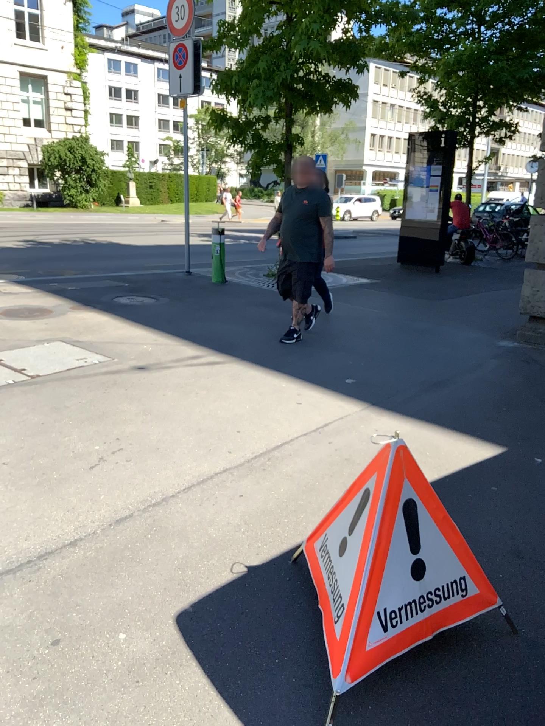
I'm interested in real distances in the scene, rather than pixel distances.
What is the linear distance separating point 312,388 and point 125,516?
205cm

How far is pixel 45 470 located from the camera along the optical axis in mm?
2936

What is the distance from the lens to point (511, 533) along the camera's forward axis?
263 centimetres

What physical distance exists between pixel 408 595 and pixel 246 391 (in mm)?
2530

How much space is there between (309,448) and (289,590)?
49.2 inches

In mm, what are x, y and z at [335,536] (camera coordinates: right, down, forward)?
(191, 547, 1900)

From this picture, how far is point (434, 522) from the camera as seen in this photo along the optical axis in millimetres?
1849

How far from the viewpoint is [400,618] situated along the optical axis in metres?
1.76

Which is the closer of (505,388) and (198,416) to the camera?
(198,416)

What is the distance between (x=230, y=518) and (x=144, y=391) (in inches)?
66.7

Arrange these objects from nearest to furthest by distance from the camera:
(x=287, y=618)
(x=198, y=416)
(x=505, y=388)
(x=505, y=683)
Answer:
(x=505, y=683) < (x=287, y=618) < (x=198, y=416) < (x=505, y=388)

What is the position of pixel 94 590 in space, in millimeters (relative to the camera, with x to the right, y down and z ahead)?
(-627, 798, 2119)

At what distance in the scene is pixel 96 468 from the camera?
9.76 ft

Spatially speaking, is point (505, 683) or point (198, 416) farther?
point (198, 416)

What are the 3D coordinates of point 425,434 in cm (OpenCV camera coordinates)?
(92, 44, 366)

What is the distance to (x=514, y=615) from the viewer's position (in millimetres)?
2125

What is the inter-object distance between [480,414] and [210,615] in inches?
103

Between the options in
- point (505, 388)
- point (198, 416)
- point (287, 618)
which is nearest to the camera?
point (287, 618)

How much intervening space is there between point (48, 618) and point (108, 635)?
22 cm

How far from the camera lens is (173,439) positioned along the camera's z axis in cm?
335

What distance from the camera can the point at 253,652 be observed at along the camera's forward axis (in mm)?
1893

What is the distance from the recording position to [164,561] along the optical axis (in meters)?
2.30
